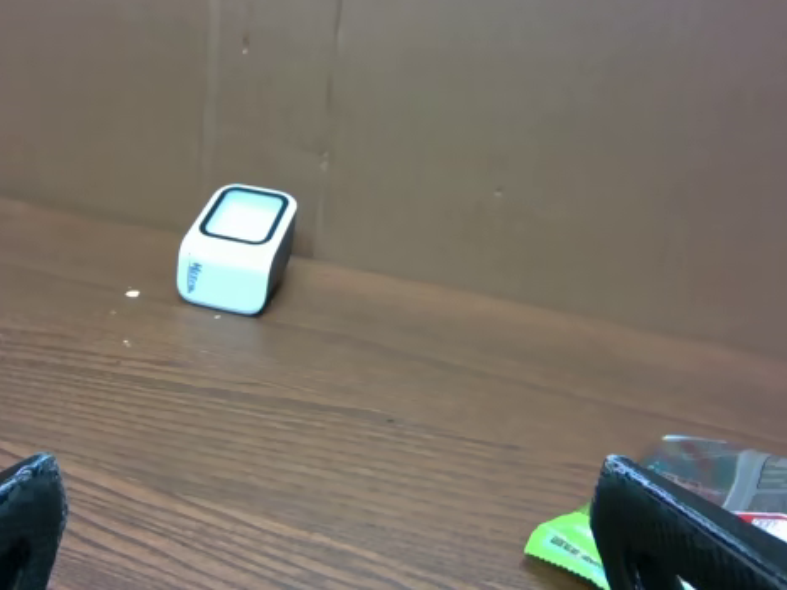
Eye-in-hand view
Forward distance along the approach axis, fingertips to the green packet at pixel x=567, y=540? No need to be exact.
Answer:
Roughly 0.14 m.
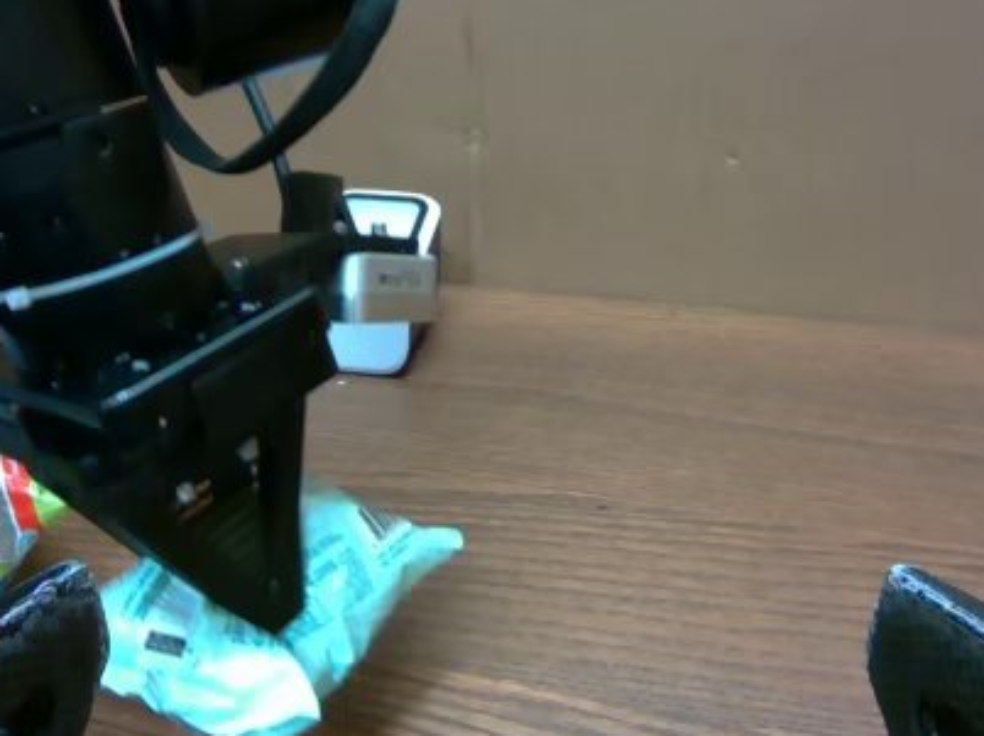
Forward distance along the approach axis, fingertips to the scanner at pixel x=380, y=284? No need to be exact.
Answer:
Roughly 0.16 m.
